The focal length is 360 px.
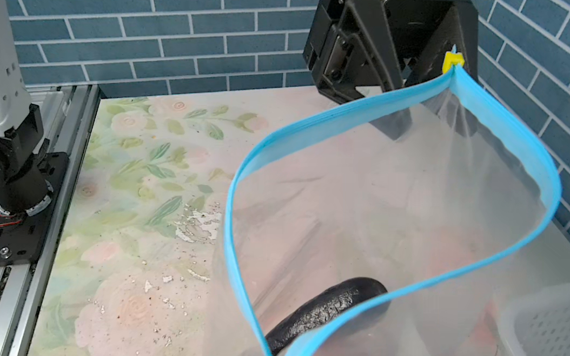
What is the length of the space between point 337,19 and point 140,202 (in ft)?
1.34

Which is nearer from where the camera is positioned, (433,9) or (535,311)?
(433,9)

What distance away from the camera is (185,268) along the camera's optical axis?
462 mm

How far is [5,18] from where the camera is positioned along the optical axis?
0.34 metres

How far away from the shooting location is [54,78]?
0.72 m

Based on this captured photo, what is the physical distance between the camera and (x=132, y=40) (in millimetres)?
706

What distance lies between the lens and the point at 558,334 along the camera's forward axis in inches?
14.00

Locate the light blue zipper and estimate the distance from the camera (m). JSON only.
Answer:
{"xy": [310, 123], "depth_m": 0.138}

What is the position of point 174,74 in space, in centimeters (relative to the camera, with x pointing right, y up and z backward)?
(-22.8, 19.7, -76.6)

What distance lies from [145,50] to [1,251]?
42.8 cm

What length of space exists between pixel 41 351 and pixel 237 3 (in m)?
0.61

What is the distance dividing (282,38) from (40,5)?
17.14 inches

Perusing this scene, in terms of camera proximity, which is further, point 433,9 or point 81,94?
point 81,94

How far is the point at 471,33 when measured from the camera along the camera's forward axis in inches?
9.40

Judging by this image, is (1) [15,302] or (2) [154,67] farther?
(2) [154,67]

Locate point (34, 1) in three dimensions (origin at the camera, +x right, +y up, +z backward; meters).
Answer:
(-0.428, 0.281, -0.633)

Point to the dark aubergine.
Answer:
(327, 306)

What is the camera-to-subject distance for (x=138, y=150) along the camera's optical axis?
0.61m

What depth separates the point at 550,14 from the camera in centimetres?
57.9
